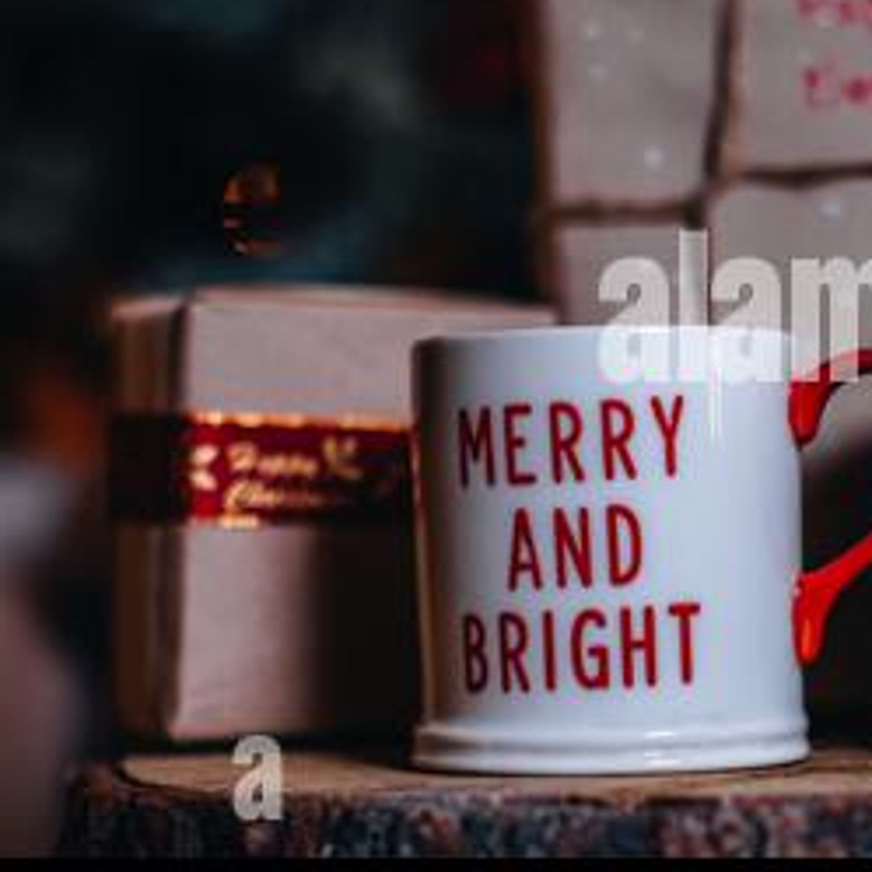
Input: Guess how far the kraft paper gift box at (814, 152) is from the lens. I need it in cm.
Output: 88.1 cm
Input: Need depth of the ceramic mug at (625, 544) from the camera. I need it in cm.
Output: 76.6 cm
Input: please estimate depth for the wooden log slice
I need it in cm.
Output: 73.8 cm
